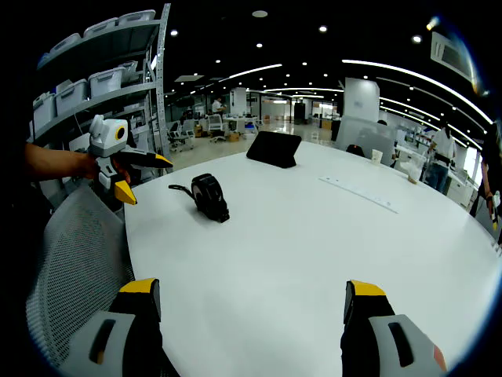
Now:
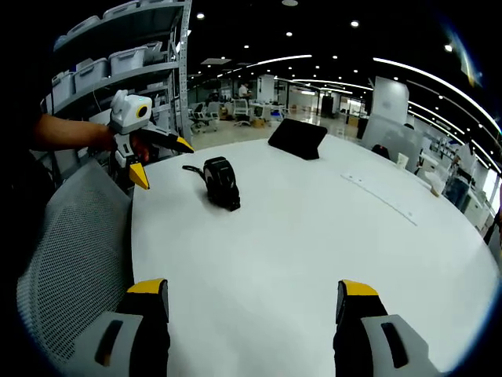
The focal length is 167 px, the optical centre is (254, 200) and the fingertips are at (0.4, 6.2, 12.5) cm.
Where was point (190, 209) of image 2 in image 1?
[181, 225]
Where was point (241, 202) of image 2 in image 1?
[230, 214]
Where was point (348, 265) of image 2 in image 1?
[339, 265]
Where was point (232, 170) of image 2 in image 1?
[219, 185]
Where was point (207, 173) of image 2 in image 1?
[196, 189]
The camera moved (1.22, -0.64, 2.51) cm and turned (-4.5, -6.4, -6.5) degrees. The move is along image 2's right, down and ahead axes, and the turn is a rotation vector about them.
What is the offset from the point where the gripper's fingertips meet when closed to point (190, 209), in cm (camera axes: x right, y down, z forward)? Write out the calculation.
Match in image 1: (181, 225)
Lens distortion: too large to triangulate
Depth ≈ 32.1 cm
Right of the camera ≈ -13.0 cm
Down from the camera ≈ 1.9 cm
Offset = (right, down, depth) - fingertips = (-13.0, 1.9, 32.1) - (0.4, 6.2, 12.5) = (-13.4, -4.3, 19.6) cm
Would closing now pinch that exact spot? no
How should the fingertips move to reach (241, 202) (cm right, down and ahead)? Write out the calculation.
Match in image 1: (230, 214)
Lens distortion: small
Without the rotation = (230, 214) rotated by (4.5, 6.4, 6.5) degrees = (248, 199)
Disparity in x = 248 - 241 = 7 px, too small to triangulate
Depth ≈ 34.1 cm
Right of the camera ≈ -2.6 cm
Down from the camera ≈ 0.6 cm
Offset = (right, down, depth) - fingertips = (-2.6, 0.6, 34.1) - (0.4, 6.2, 12.5) = (-3.0, -5.6, 21.6) cm
Would closing now pinch that exact spot? no
